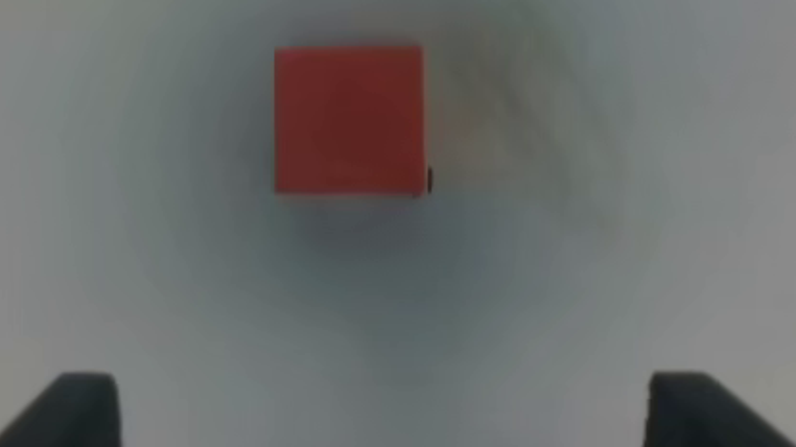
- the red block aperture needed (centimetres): 4
